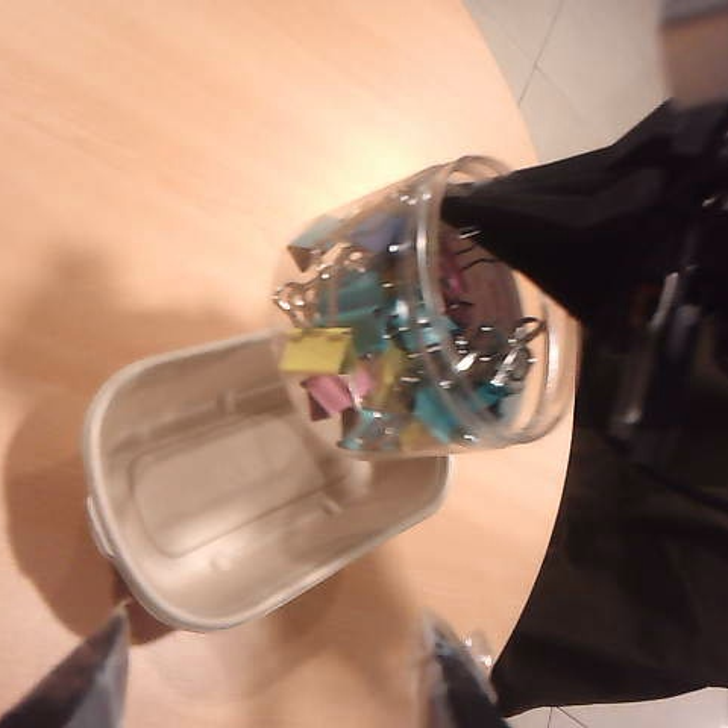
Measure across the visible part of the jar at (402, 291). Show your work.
Real span ≈ 9.5 cm
Opposite edges: (360, 198), (472, 447)
Apparent span = sqrt((472 - 360)^2 + (447 - 198)^2) = 273 px
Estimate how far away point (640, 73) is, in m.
2.451
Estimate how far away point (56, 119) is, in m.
0.354
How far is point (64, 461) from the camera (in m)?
0.303
